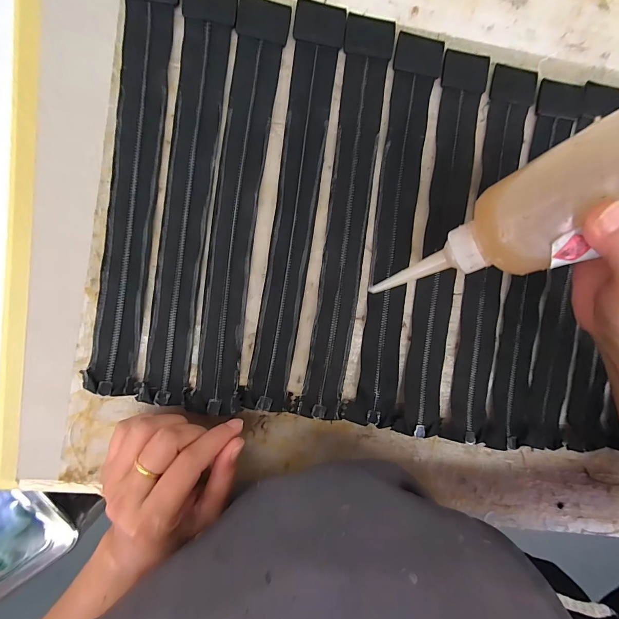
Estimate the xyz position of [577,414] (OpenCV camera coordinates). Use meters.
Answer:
(0.231, 0.091, 0.286)

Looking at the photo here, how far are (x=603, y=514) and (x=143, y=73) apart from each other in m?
0.51

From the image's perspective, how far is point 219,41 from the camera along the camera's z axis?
238mm

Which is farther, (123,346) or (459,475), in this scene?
(459,475)

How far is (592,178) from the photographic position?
0.516 feet

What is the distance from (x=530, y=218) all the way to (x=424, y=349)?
12.7 centimetres

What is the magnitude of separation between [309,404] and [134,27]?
0.29 metres

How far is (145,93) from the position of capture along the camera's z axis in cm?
23.7

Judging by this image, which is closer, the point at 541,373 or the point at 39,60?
the point at 39,60

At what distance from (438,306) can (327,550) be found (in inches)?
7.40

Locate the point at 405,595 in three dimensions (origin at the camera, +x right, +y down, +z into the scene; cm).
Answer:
(4.3, 12.9, 14.9)

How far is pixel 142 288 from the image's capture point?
247 millimetres

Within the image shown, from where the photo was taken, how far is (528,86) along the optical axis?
0.26 meters

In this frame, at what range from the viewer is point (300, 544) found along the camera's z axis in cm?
16.7

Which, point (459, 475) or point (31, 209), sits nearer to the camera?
point (31, 209)

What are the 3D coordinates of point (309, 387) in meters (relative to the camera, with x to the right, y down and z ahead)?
(0.000, 0.062, 0.263)

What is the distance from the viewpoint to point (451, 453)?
27.9 centimetres

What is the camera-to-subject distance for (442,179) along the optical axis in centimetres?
26.1

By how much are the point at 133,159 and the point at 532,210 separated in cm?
25.4

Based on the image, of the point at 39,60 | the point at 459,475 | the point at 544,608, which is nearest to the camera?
the point at 544,608

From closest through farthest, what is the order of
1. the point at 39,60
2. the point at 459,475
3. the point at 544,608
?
1. the point at 544,608
2. the point at 39,60
3. the point at 459,475

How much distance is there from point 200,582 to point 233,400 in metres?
0.11

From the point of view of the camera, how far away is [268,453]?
0.26 m
